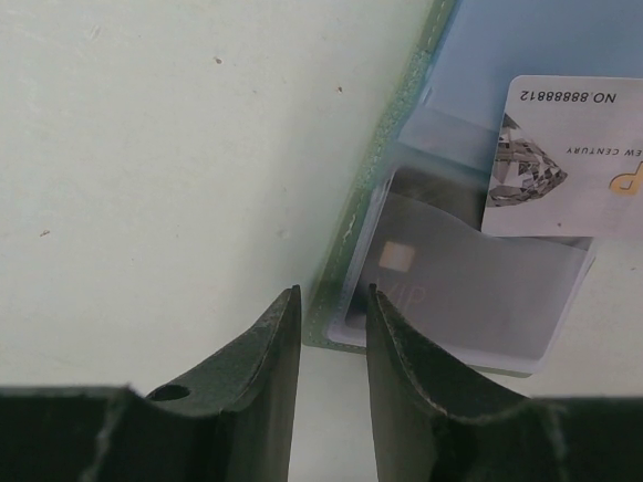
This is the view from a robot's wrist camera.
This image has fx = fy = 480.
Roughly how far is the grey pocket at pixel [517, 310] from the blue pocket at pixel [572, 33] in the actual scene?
9.2 cm
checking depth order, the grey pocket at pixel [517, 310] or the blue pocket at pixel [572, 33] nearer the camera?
The blue pocket
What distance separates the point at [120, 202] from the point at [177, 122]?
2.8 cm
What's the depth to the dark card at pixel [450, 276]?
15.7 cm
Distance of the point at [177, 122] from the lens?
12.6 cm
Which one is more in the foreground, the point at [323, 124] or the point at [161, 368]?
The point at [323, 124]
